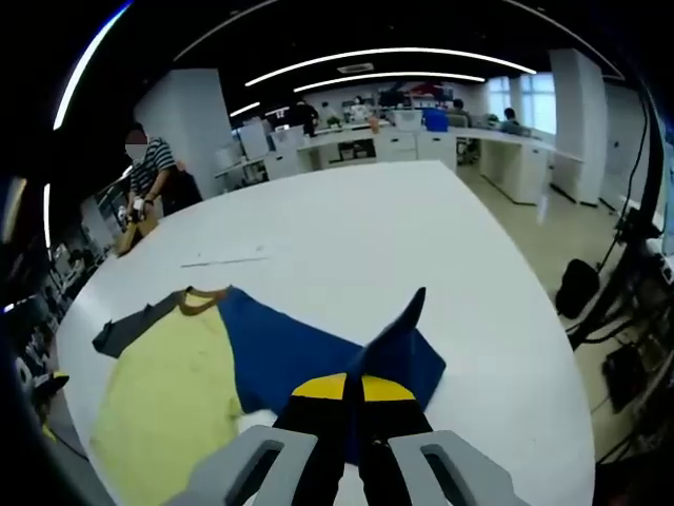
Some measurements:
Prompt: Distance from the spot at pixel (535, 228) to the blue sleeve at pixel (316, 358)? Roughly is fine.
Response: approximately 235 centimeters

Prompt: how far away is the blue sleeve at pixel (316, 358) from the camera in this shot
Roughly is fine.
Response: approximately 22 centimeters

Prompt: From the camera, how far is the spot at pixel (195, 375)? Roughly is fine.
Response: approximately 21 centimeters

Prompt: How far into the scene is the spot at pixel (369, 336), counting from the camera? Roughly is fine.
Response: approximately 24 centimeters

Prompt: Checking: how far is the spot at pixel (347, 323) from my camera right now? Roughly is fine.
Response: approximately 26 centimeters

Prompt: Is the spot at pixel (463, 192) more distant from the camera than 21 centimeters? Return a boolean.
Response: true

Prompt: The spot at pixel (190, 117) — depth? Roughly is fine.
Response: approximately 172 centimeters

